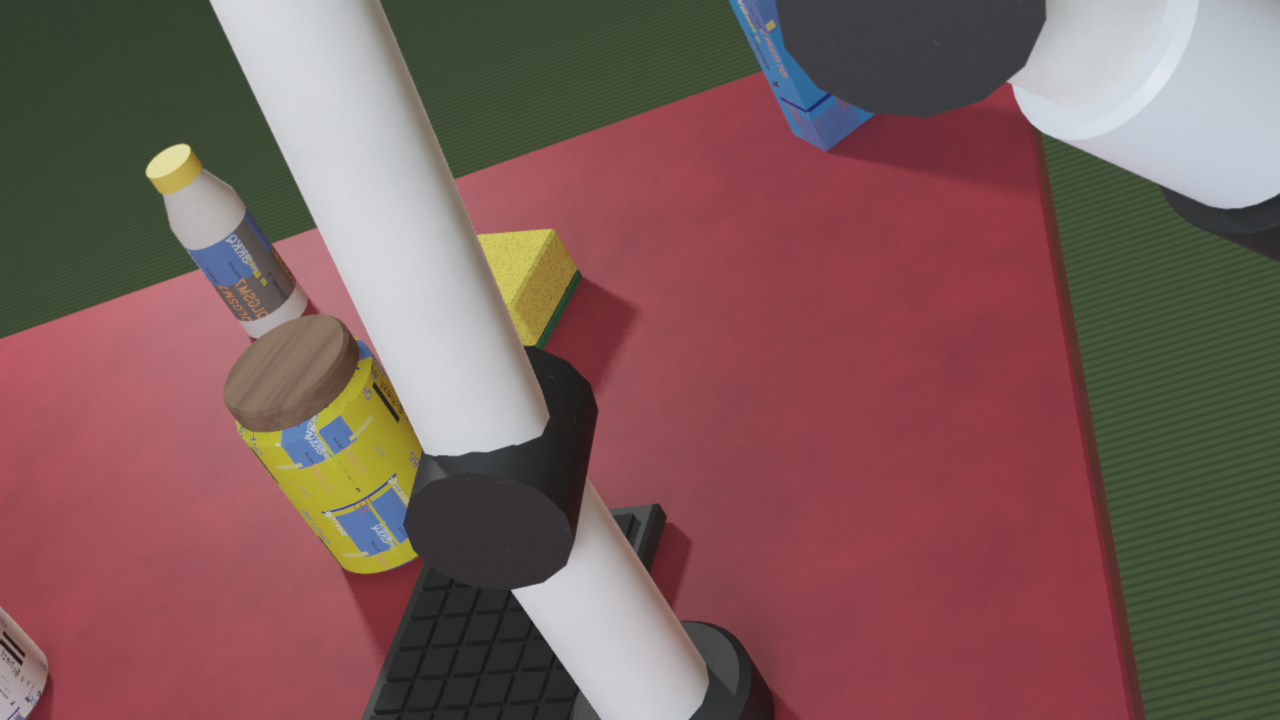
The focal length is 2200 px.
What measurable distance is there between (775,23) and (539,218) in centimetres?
21.2

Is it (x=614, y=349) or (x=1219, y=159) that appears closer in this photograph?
(x=1219, y=159)

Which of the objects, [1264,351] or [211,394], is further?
[1264,351]

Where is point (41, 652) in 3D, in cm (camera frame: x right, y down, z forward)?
(-33.0, 16.1, 121.0)

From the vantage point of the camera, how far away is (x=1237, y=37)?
58.9 cm

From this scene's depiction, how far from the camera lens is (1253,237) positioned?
2.104 ft

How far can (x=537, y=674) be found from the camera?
1.020 m

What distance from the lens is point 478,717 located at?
1.016 metres

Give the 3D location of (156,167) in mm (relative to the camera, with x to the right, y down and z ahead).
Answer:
(-288, -115, 1308)

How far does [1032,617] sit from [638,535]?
0.211 metres

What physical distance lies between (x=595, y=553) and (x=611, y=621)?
0.034 m

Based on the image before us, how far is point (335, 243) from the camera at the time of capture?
76.8cm

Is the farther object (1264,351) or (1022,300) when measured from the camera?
(1264,351)

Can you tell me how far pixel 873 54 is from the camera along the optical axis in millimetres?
549

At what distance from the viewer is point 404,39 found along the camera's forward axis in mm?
3412

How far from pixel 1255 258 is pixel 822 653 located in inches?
55.46

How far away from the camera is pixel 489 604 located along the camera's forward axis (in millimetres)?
1070
